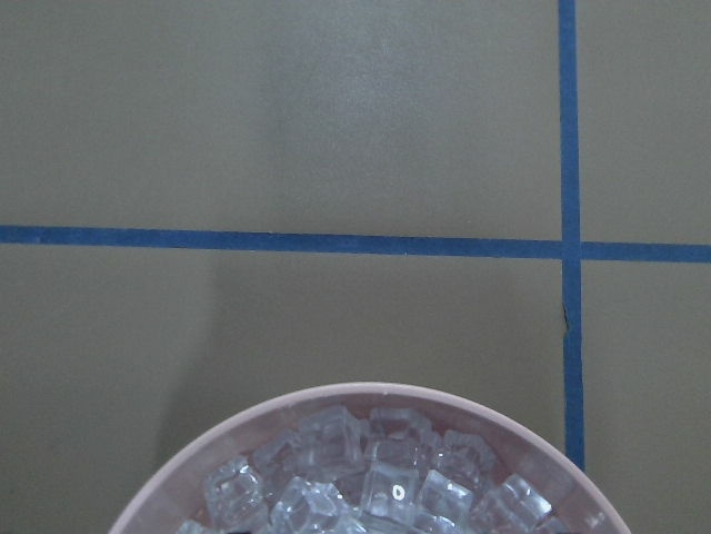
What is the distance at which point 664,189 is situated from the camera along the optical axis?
0.935ft

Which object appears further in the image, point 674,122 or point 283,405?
point 674,122

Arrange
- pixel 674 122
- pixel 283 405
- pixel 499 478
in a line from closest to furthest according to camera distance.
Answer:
pixel 283 405
pixel 499 478
pixel 674 122

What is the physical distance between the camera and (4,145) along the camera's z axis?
0.940 feet

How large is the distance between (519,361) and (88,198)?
9.85 inches

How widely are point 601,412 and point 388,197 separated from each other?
0.526 feet

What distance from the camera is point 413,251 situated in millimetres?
280

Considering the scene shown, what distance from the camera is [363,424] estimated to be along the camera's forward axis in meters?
0.221

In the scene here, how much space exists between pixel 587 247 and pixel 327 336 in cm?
15.0

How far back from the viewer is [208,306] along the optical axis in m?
0.276

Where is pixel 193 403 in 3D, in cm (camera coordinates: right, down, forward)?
(-8.5, 7.2, 26.9)

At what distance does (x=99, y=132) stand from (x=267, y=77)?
0.324 ft

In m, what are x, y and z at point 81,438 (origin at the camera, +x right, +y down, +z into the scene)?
(-0.143, 0.090, 0.267)

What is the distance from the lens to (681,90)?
11.51 inches

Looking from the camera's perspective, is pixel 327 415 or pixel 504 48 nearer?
pixel 327 415

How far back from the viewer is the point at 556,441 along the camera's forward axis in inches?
10.54

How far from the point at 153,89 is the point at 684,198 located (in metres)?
0.304

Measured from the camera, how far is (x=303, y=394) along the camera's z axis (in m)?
0.174

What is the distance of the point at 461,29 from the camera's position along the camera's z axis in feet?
0.971

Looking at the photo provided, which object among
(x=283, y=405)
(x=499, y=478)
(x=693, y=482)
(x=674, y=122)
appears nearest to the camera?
(x=283, y=405)

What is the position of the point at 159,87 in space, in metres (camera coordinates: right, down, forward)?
(-0.112, -0.101, 0.291)

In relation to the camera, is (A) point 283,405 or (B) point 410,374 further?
(B) point 410,374

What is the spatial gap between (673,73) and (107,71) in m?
0.324
